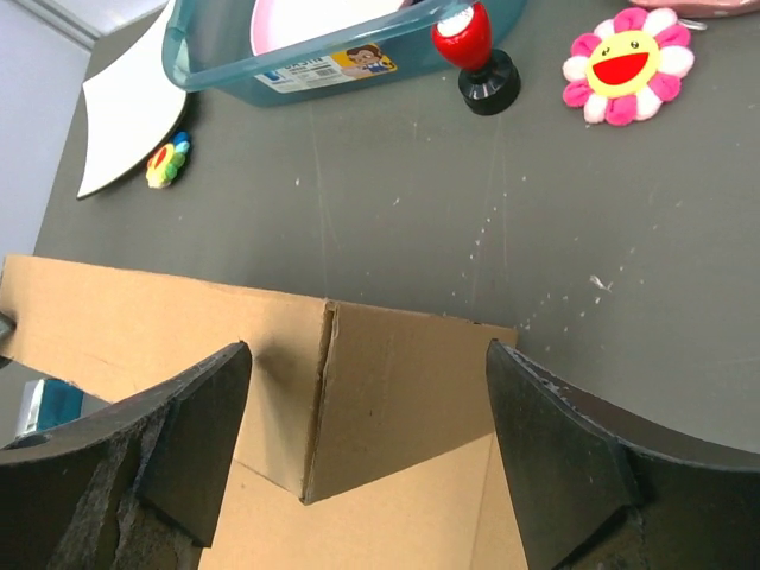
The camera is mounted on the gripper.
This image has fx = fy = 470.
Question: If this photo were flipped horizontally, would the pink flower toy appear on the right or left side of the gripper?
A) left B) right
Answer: A)

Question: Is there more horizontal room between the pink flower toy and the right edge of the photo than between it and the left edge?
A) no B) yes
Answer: A)

